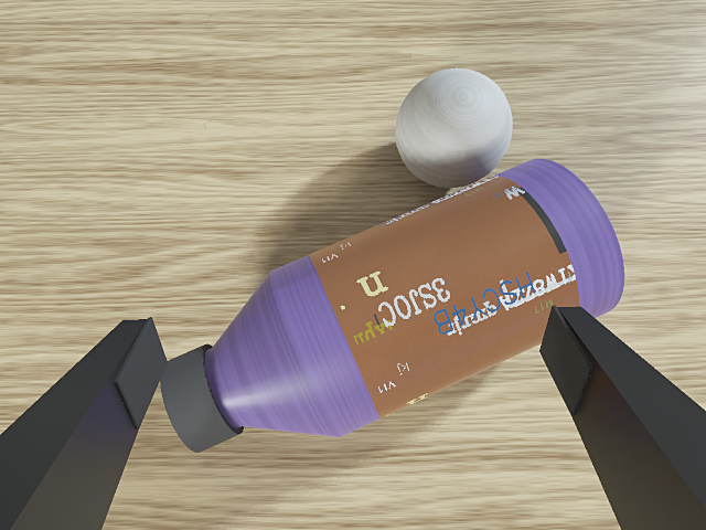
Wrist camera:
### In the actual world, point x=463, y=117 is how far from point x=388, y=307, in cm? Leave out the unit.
7.2

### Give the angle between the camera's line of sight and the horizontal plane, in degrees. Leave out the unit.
76

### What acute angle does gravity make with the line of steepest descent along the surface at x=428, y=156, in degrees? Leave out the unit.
26

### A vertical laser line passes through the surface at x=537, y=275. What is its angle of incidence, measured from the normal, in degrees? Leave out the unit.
19

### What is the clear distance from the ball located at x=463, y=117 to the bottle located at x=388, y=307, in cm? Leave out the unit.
0.5

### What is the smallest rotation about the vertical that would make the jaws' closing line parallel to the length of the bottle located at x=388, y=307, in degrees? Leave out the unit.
22

